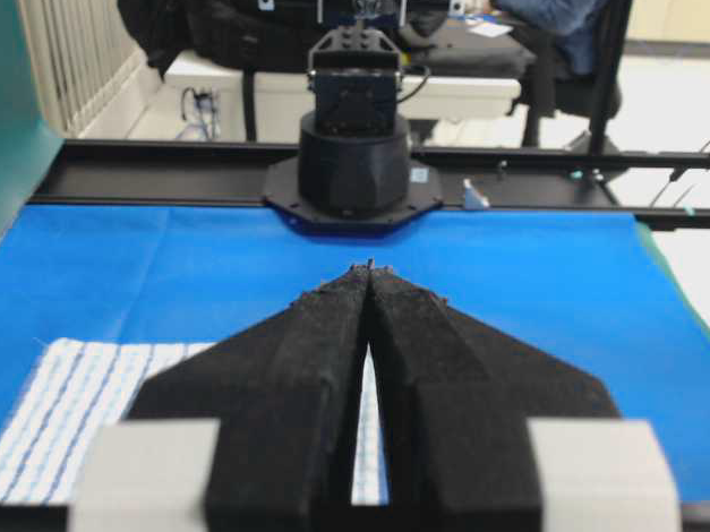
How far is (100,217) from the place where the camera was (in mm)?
802

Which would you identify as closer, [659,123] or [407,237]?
[407,237]

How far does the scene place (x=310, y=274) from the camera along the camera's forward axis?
71.3 centimetres

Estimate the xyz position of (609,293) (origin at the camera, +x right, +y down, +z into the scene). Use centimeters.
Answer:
(24.5, 2.7, 69.5)

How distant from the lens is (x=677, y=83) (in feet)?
11.25

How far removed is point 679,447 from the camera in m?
0.52

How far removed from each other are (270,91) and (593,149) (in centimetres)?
79.6

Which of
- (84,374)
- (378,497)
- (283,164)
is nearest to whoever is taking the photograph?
(378,497)

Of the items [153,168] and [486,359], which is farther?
[153,168]

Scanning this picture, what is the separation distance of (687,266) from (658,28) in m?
3.48

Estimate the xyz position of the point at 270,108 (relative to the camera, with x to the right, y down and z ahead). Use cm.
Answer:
(-18.3, -34.0, 154.4)

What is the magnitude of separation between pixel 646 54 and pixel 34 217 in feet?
12.29

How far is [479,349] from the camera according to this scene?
9.6cm

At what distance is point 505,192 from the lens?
0.88 meters

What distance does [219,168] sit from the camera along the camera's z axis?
926 mm

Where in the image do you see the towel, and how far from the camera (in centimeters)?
[62, 411], 53.2 centimeters

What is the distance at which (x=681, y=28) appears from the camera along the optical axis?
12.277 feet

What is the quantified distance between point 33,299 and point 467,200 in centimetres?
47.2
